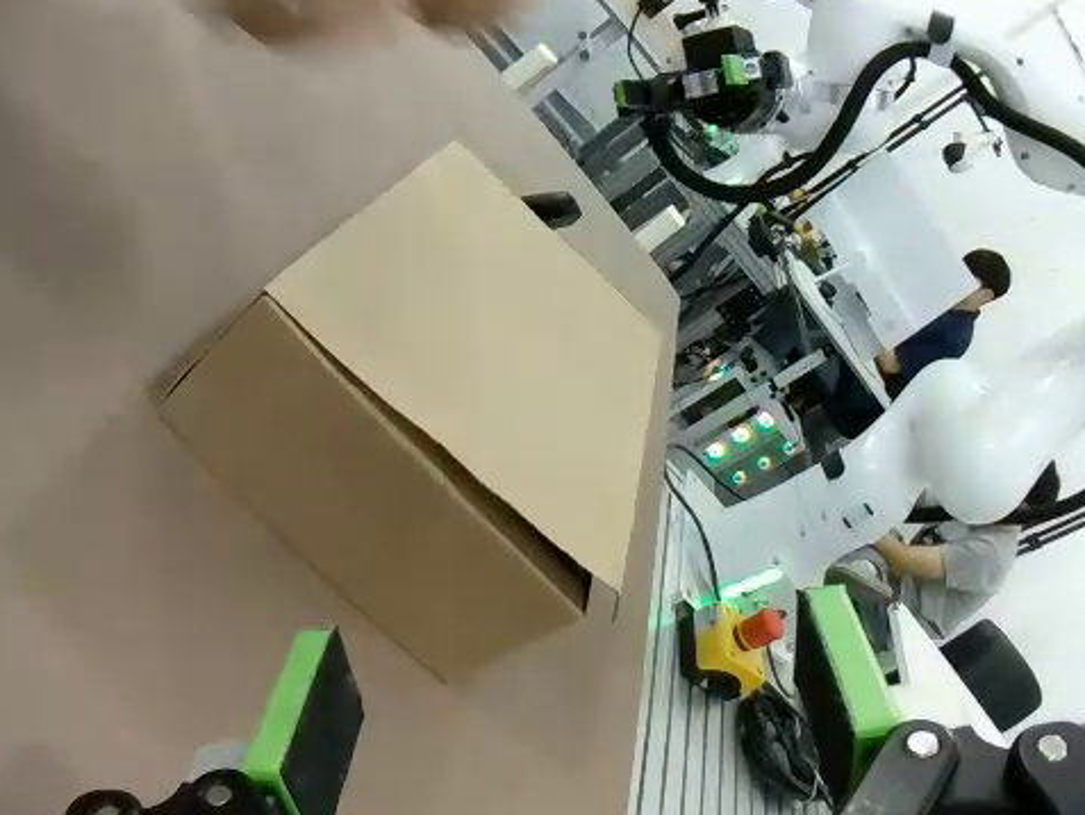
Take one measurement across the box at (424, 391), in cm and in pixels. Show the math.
Real span ≈ 18.4 cm
Endpoints: (294, 264), (620, 582)
Apparent span = √((620 - 294)² + (582 - 264)²) = 455 px
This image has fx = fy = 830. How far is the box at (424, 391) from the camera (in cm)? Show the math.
Distance = focal length · real span / apparent span = 830 · 18.4 / 455 = 33.6 cm
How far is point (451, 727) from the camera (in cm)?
34.9
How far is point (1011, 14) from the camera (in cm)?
333.5
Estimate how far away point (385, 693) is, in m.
0.331
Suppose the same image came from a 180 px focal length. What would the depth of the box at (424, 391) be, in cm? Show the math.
Distance = focal length · real span / apparent span = 180 · 18.4 / 455 = 7.3 cm
